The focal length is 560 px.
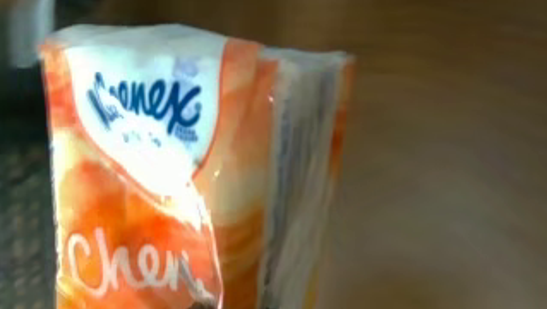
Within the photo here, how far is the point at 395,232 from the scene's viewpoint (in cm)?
24.2

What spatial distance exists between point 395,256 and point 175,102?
0.18 m

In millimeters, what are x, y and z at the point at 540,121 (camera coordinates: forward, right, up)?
(176, 81, 10)

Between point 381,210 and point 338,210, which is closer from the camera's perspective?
point 381,210

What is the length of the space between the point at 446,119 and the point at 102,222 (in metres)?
0.15

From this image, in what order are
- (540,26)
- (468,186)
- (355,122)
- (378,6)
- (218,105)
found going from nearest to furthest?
(218,105) < (540,26) < (468,186) < (378,6) < (355,122)

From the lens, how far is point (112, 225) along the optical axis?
0.10 metres

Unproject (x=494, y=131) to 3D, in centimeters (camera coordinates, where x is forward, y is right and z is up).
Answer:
(19.2, 7.4, 0.8)

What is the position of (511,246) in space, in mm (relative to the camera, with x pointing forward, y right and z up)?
(189, 77, -30)

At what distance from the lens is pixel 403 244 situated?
0.24m

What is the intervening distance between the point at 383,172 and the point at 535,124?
3.09 inches

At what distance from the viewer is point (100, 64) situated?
92mm

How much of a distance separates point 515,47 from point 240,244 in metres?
0.13

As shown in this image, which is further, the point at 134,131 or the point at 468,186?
the point at 468,186

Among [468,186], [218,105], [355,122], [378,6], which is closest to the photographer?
[218,105]

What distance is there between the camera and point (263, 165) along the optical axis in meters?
0.09

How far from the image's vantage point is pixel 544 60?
173 mm

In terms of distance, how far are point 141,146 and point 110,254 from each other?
0.91 inches

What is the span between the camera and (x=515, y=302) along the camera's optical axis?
189 mm

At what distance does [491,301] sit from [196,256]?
0.464 ft

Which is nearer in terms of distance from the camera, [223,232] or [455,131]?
[223,232]

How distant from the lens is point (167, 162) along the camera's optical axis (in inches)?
3.56

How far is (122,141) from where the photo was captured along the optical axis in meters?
0.09
